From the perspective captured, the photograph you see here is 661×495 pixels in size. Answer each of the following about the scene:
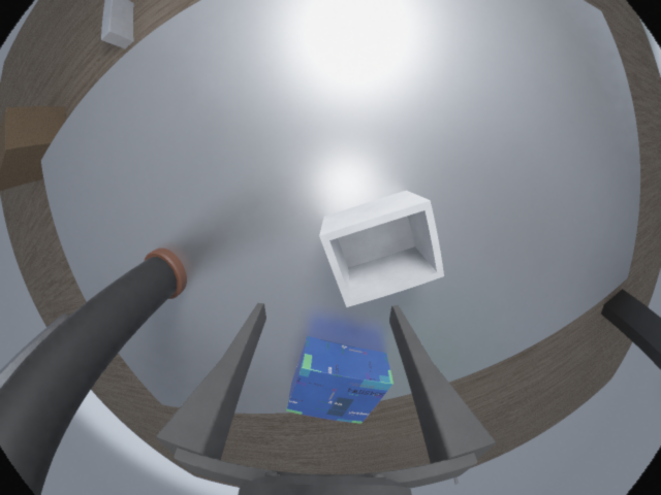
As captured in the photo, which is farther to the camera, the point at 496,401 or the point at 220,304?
the point at 496,401

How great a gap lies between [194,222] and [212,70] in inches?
8.93

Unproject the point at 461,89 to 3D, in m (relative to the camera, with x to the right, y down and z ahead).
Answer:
(0.179, -0.217, 0.244)

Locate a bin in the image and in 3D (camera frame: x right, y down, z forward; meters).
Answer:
(382, 246), at (0.071, -0.001, 0.321)

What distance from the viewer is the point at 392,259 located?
308mm

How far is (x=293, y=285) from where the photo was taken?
0.348 m

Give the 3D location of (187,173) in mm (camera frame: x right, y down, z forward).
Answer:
(-208, -107, 294)

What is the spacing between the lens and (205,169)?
29.3 centimetres

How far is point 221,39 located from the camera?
0.225 meters

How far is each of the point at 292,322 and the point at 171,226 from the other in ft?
0.821

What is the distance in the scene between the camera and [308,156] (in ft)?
0.939

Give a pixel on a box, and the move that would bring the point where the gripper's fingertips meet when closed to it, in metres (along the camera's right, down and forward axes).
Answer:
(338, 381), offset (0.014, 0.150, 0.144)

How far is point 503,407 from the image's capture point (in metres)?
1.489

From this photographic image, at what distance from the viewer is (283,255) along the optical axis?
0.333 metres

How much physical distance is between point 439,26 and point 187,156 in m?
0.410

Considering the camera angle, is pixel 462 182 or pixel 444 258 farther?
pixel 444 258

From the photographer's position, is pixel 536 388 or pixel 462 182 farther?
pixel 536 388

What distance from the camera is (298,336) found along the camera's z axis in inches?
15.04

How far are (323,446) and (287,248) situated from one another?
2.206 m
